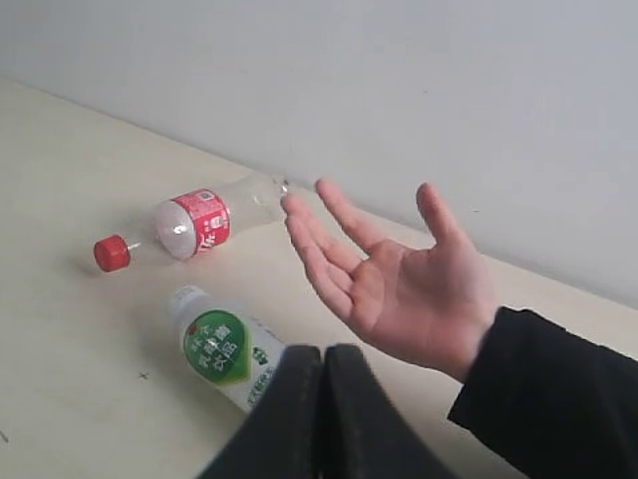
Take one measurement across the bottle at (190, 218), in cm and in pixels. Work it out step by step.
Real span ≈ 5.7 cm
Edge pixels: (180, 195), (204, 249)
Apparent span = sqrt((204 - 180)^2 + (249 - 195)^2) = 59 px
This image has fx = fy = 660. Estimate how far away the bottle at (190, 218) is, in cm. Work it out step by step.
Distance from the camera = focal length * real span / apparent span = 660 * 5.7 / 59 = 63.8 cm
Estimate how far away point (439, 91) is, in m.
0.71
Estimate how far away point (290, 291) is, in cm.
64.3
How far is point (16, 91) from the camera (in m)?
0.95
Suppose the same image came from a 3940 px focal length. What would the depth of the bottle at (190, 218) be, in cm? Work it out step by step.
Distance from the camera = focal length * real span / apparent span = 3940 * 5.7 / 59 = 380.6 cm
